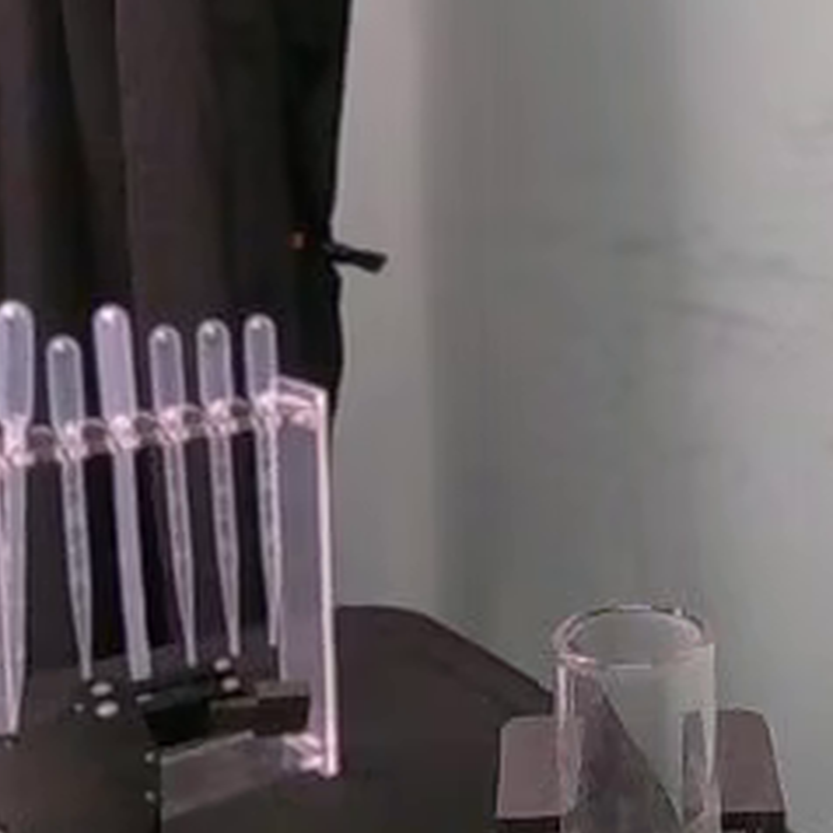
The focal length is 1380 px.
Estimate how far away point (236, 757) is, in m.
0.658
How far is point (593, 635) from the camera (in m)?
0.152
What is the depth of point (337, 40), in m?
1.237
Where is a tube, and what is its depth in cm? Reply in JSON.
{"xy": [635, 670], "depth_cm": 14.4}
